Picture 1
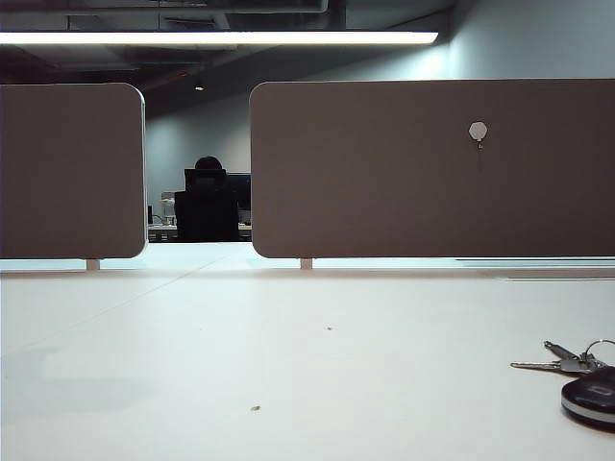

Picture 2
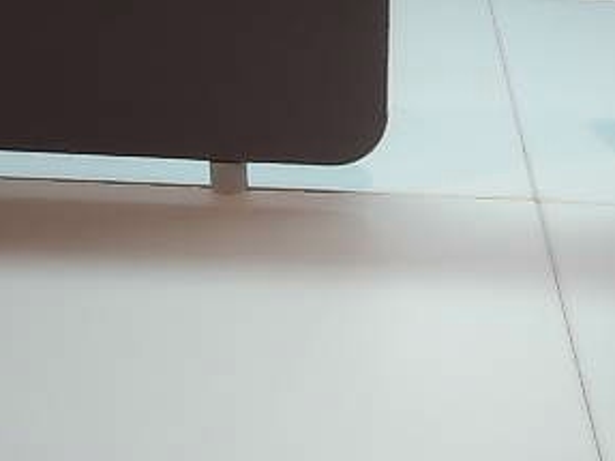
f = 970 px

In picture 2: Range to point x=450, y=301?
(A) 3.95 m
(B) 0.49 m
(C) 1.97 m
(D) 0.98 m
B
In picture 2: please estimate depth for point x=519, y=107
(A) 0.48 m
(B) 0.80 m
B
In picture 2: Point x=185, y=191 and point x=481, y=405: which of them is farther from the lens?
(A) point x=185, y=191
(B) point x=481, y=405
A
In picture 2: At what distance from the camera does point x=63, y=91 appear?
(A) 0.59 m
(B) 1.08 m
A
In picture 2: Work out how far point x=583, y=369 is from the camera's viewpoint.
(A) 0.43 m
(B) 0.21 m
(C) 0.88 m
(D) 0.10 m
A
